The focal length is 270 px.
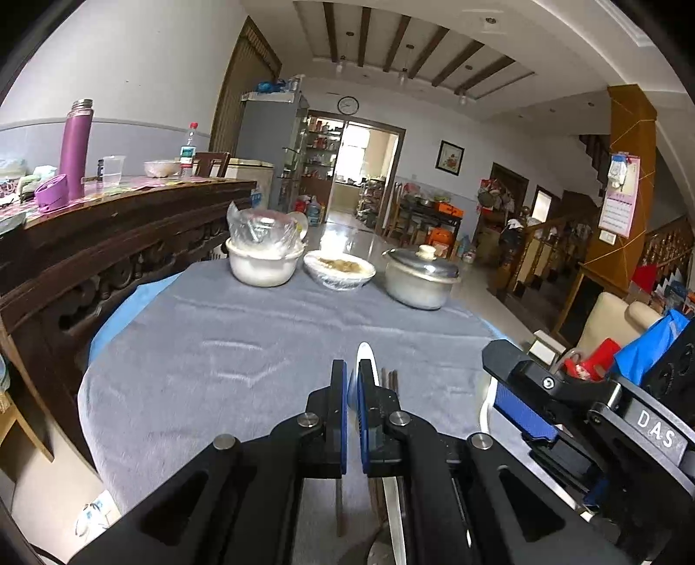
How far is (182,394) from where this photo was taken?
0.268m

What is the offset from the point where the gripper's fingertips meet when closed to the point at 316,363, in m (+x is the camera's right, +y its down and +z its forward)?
(-0.046, 0.063, 0.261)

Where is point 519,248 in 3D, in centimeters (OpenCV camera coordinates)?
(211.6, -60.7, 274.8)

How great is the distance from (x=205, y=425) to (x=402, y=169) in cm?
489.5

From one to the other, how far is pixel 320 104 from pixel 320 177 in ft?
4.615

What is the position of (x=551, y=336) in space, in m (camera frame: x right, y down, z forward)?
(1.835, 0.341, 1.869)

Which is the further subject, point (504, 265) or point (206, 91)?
point (504, 265)

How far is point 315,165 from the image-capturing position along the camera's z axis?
4360 millimetres

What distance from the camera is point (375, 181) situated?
4684mm

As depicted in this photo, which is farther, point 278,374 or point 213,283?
point 213,283

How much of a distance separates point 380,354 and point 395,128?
476.2cm

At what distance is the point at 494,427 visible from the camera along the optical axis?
32.0 centimetres

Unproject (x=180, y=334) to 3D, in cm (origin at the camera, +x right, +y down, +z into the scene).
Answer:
(-26.6, 5.8, 36.3)

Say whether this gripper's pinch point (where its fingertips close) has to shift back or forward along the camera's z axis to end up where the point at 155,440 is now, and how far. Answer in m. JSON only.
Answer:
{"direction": "forward", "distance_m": 0.068}

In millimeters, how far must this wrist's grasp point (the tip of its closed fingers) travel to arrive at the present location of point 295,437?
60

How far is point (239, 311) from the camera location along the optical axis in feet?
1.532

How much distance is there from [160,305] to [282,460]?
0.481 meters

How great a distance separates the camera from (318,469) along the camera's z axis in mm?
68

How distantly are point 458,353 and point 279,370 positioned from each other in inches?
13.68

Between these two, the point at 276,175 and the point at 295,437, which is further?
the point at 276,175

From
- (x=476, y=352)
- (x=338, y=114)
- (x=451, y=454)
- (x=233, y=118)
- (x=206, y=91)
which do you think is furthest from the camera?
(x=338, y=114)

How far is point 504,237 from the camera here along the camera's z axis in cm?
275.6

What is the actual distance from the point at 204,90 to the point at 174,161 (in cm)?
160.8

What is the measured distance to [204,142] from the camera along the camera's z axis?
6.331ft

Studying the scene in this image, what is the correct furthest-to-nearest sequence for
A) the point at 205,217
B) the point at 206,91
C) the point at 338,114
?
the point at 338,114 > the point at 206,91 > the point at 205,217

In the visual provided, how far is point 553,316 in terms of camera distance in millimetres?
2136

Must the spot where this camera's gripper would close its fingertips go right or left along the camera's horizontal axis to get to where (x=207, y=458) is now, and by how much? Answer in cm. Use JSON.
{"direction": "left", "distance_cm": 4.0}
